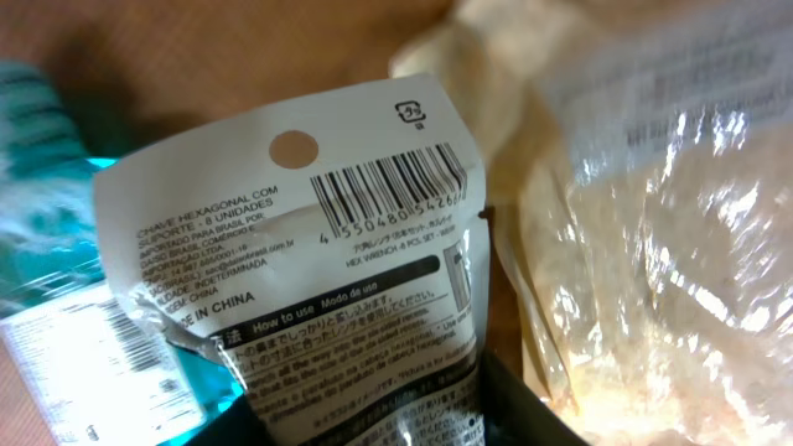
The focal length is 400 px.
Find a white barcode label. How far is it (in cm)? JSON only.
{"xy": [384, 187], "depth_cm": 7.3}
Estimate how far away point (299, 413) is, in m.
0.065
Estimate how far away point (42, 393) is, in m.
0.136
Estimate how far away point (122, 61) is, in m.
0.149
